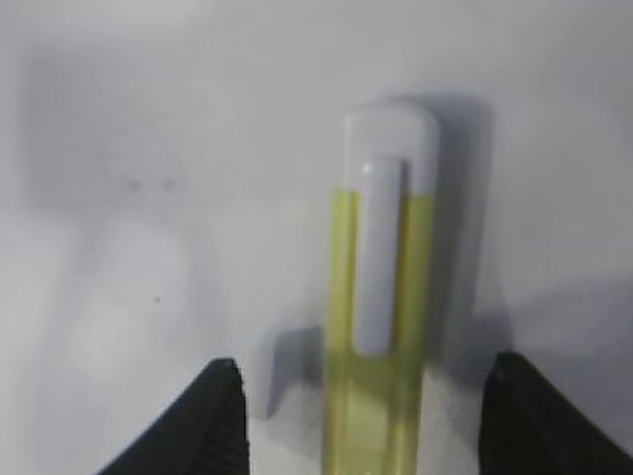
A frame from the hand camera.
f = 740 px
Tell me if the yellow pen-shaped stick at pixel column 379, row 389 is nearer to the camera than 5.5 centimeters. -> No
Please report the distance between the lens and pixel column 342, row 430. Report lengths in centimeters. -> 11.9 centimeters
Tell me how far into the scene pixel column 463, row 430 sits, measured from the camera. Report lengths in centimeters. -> 12.2 centimeters
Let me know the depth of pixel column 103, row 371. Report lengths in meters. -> 0.136 meters
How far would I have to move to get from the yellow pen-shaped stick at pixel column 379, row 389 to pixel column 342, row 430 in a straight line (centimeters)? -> 1.0 centimeters
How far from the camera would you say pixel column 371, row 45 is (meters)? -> 0.110 meters
